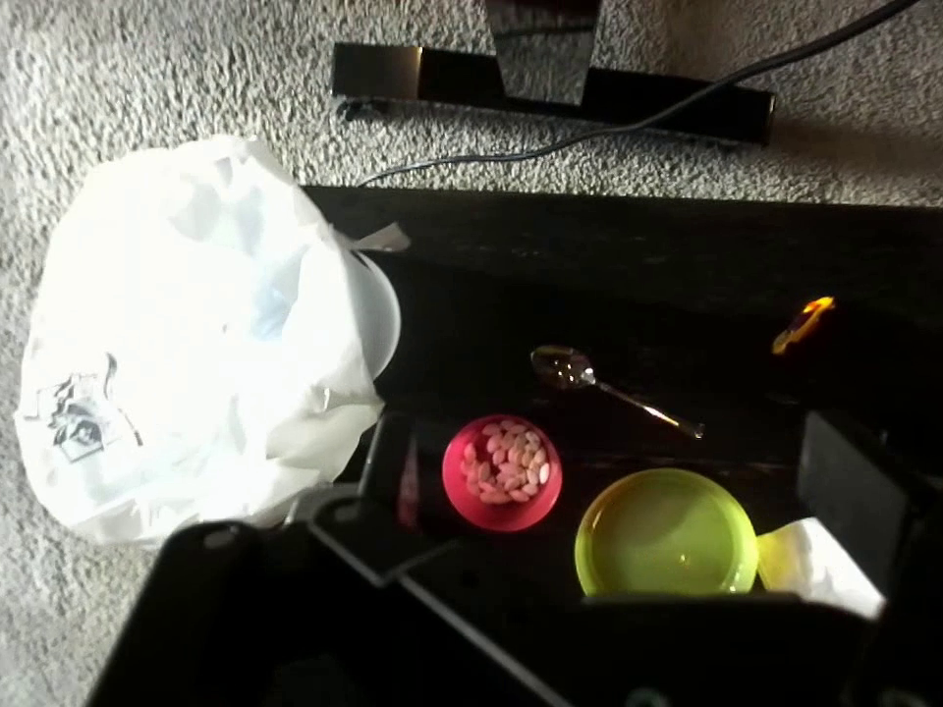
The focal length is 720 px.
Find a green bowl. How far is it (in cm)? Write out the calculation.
Pixel: (664, 538)
Edge pixels: (577, 532), (752, 531)
Apparent span = √((752 - 577)² + (532 - 531)²) = 175 px
Physical span ≈ 18.0 cm
Depth = focal length · physical span / apparent span = 720 · 18.0 / 175 = 74.1 cm
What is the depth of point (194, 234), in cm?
46.8
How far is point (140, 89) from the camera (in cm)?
122.1
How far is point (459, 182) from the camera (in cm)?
117.6
